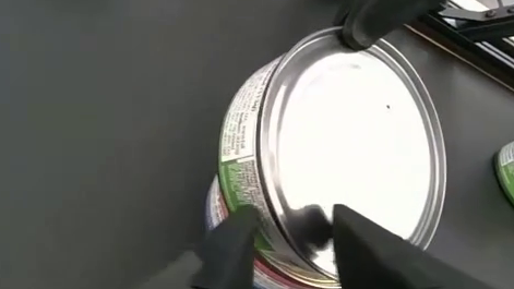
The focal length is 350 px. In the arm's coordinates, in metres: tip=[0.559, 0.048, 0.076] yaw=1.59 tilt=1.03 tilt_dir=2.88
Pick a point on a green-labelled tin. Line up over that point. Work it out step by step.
Green-labelled tin: at (353, 171)
Spot straight below the gripper: (289, 226)
Error right in the picture: about 0.020 m
Error up in the picture: about 0.021 m
Picture right, in the arm's axes = (cos(yaw), sin(yaw)) = (cos(1.59), sin(1.59)) = (-0.019, 1.000)
Picture up, in the arm's axes = (-sin(yaw), cos(yaw)) = (-1.000, -0.019)
Move = error right * picture right + error up * picture up = 0.020 * (-0.019, 1.000) + 0.021 * (-1.000, -0.019) = (-0.021, 0.020) m
New position = tip + move = (0.559, 0.048) + (-0.021, 0.020) = (0.538, 0.068) m
Length of the move = sqrt((-0.021)^2 + 0.020^2) = 0.029 m
Lined up to begin with (within 0.02 m)? 0.029 >= 0.02, so no
